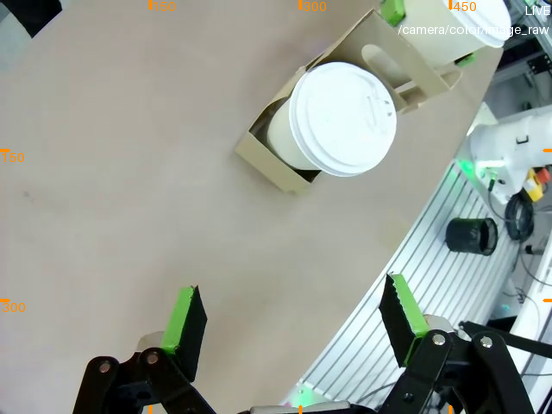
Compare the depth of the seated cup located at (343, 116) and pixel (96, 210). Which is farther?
Pixel (96, 210) is further.
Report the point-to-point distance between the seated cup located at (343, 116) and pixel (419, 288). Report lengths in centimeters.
It's about 52.7 cm.
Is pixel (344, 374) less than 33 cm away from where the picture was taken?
Nope.
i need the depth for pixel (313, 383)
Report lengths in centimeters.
Somewhere near 54.3 cm.
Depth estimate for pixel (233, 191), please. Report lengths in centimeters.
Close to 37.7 cm.
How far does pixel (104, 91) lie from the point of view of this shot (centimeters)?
It's roughly 33.5 cm from the lens.
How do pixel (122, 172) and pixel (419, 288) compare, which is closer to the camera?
pixel (122, 172)
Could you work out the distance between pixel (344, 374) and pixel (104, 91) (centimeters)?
About 63.9 cm apart.
